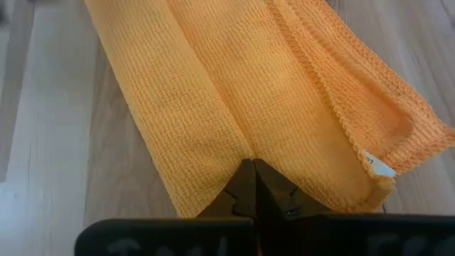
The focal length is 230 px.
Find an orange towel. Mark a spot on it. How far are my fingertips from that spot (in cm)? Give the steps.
Where the fingertips would meet: pixel (250, 168), depth ≈ 10.9 cm
Orange towel: pixel (270, 93), depth ≈ 11.2 cm
Ahead = object depth - fingertip depth = 11.2 - 10.9 = 0.3 cm
Right of the fingertips ≈ 1.0 cm
Down from the fingertips ≈ -3.6 cm
Distance = sqrt(ahead^2 + right^2 + down^2) = sqrt(0.3^2 + 1.0^2 + (-3.6)^2) = 3.7 cm
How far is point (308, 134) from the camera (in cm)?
10.7
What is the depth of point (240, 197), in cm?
6.9
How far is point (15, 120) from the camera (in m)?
0.11
